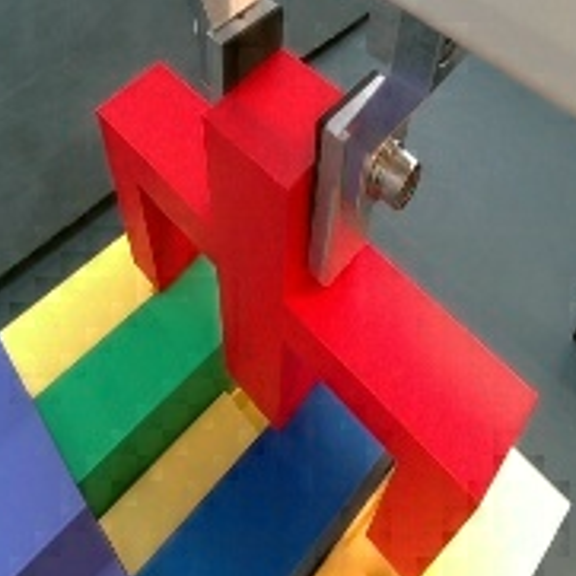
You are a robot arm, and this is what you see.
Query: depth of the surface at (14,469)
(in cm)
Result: roughly 13.3 cm
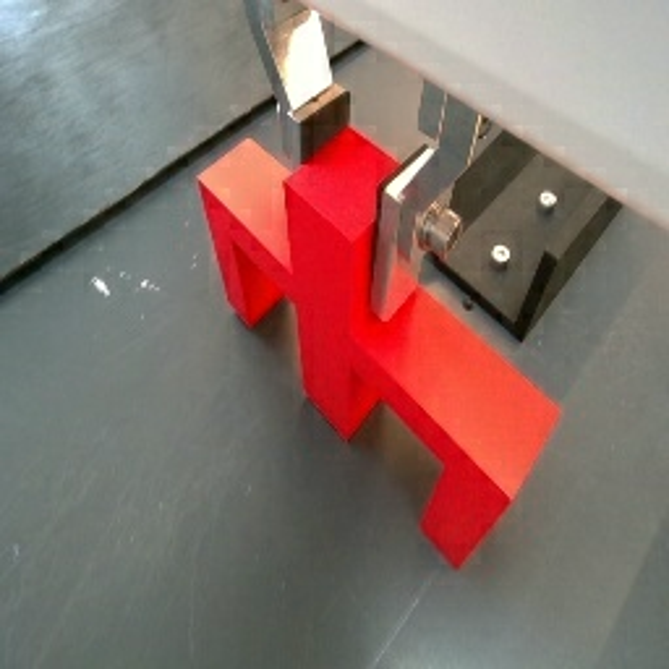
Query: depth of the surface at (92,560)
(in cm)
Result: roughly 17.9 cm
